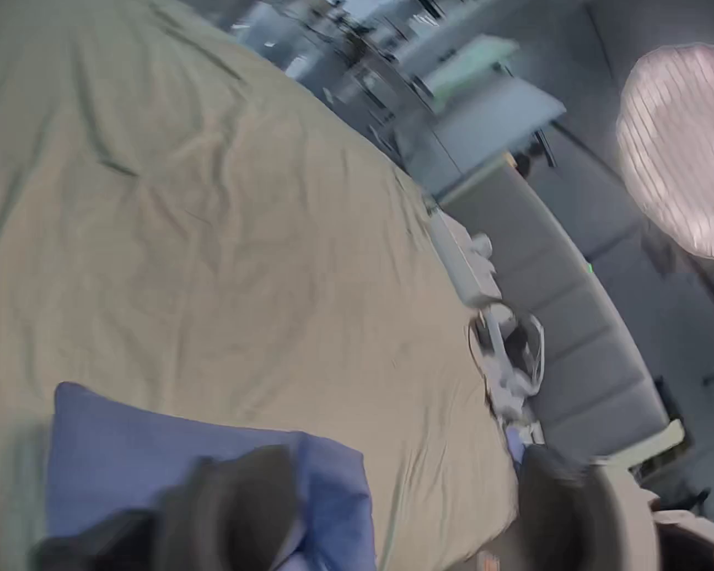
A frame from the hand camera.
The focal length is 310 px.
### Camera-to-spot at pixel (197, 238) range?
28.8 centimeters

### Which has more distance from the camera: the spot at pixel (409, 253) or the spot at pixel (385, 70)?
the spot at pixel (385, 70)

### Determine whether the spot at pixel (583, 395) is positioned at a distance of less than 100 centimeters from the camera. (Y/N)
Y

### depth check: the spot at pixel (317, 402) vs the spot at pixel (510, 120), which is farther
the spot at pixel (510, 120)

### Between the spot at pixel (510, 120) and the spot at pixel (376, 404), what's the distance?
321.8 centimeters

### Taking 50 centimeters as the threshold, is the spot at pixel (376, 404) beyond it from the camera? (Y/N)
N

